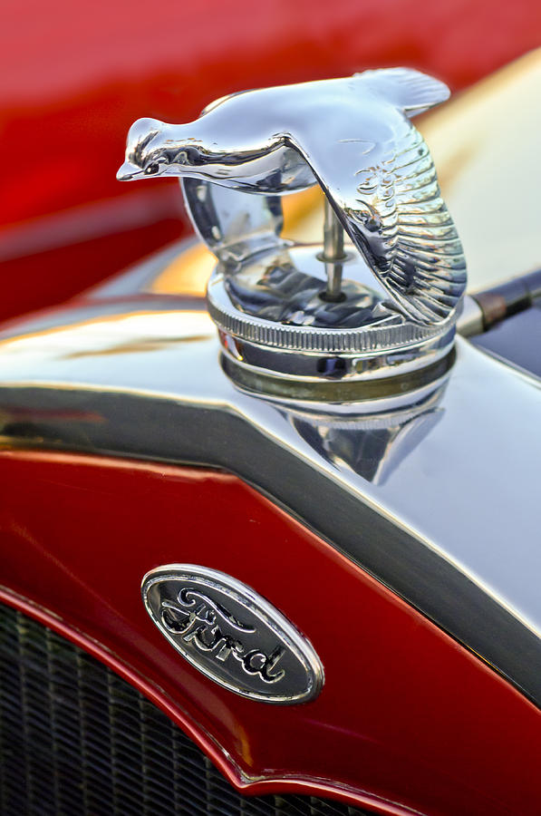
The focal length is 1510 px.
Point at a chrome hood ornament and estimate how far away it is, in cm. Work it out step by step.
Location: (361, 204)
Opposite edges: (230, 95), (420, 364)
Apparent size = √((420 − 230)² + (364 − 95)²) = 329 px
Actual size ≈ 9.6 cm
Distance from the camera = focal length × actual size ÷ apparent size = 1510 × 9.6 ÷ 329 = 44.1 cm
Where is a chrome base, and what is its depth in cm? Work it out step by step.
Location: (320, 330)
Opposite edges: (207, 299), (449, 364)
Apparent size = √((449 − 207)² + (364 − 299)²) = 251 px
Actual size ≈ 7.5 cm
Distance from the camera = focal length × actual size ÷ apparent size = 1510 × 7.5 ÷ 251 = 45.1 cm
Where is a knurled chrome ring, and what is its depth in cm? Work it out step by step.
Location: (313, 335)
Opposite edges: (210, 315), (446, 333)
Apparent size = √((446 − 210)² + (333 − 315)²) = 237 px
Actual size ≈ 7.0 cm
Distance from the camera = focal length × actual size ÷ apparent size = 1510 × 7.0 ÷ 237 = 44.6 cm
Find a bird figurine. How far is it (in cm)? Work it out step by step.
Location: (337, 160)
Opposite edges: (139, 120), (454, 226)
Apparent size = √((454 − 139)² + (226 − 120)²) = 332 px
Actual size ≈ 9.4 cm
Distance from the camera = focal length × actual size ÷ apparent size = 1510 × 9.4 ÷ 332 = 42.8 cm
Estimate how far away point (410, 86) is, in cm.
46.6
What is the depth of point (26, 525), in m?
0.496
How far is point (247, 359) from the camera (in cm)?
46.1
